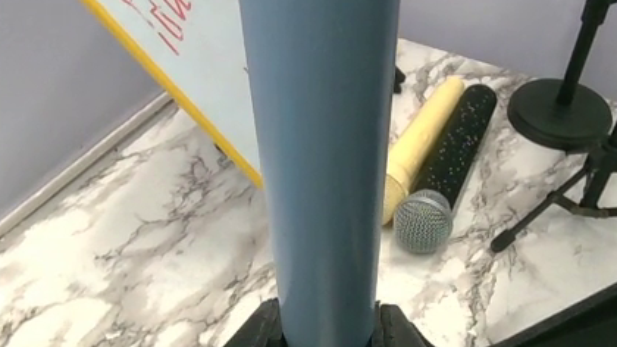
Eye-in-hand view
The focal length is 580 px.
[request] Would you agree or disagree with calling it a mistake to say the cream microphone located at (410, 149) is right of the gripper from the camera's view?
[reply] disagree
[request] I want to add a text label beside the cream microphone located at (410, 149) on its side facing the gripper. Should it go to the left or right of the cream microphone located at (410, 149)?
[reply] left
